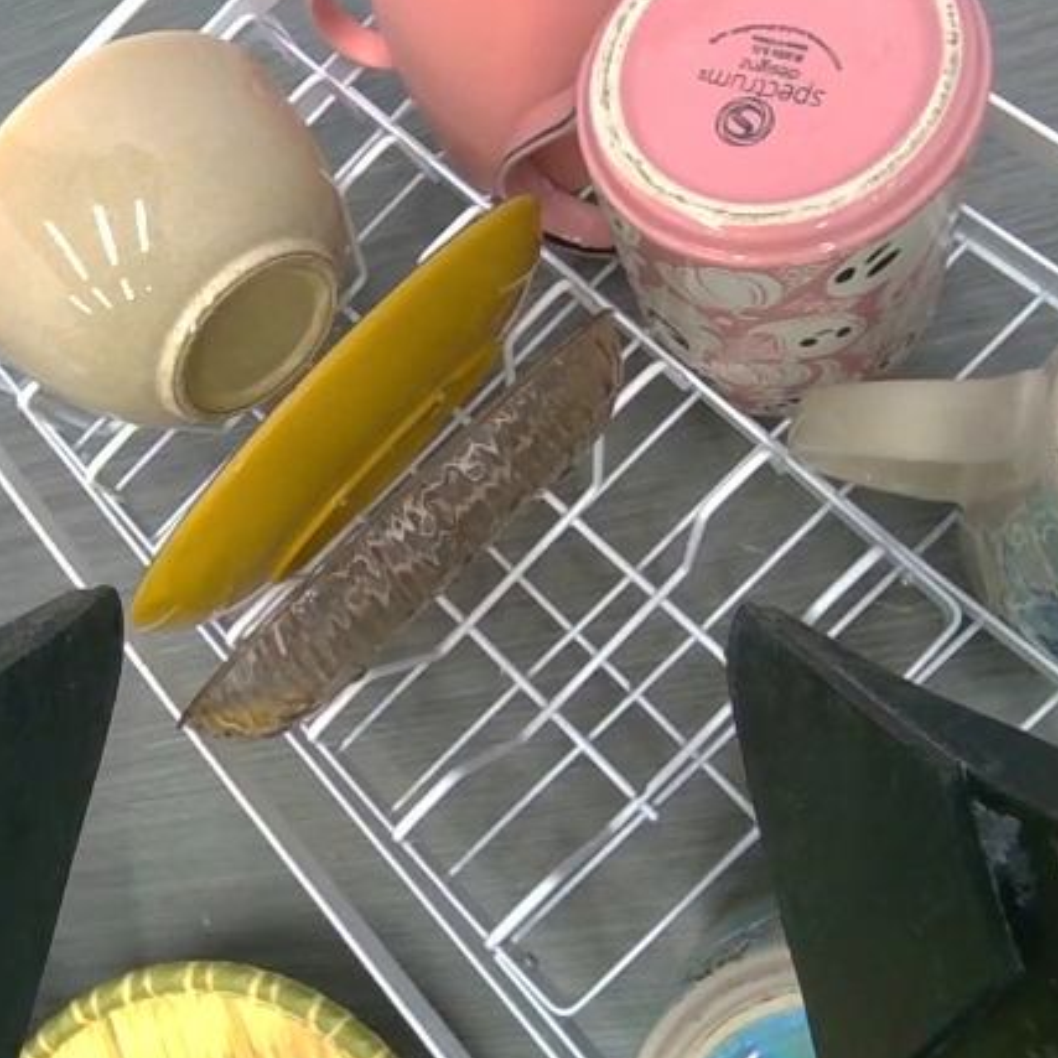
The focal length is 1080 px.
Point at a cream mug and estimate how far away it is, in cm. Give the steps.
Pixel: (149, 231)
Endpoints: (26, 373), (290, 109)
Apparent span = √((290 - 26)² + (373 - 109)²) = 373 px
Physical span ≈ 10.2 cm
Depth = focal length × physical span / apparent span = 1080 × 10.2 / 373 = 29.5 cm
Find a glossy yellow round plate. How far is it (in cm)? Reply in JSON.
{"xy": [201, 1029], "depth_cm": 34.5}
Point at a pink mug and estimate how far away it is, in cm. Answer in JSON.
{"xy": [784, 80], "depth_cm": 22.8}
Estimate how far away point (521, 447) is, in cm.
22.6
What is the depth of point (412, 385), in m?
0.246
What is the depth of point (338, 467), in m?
0.240
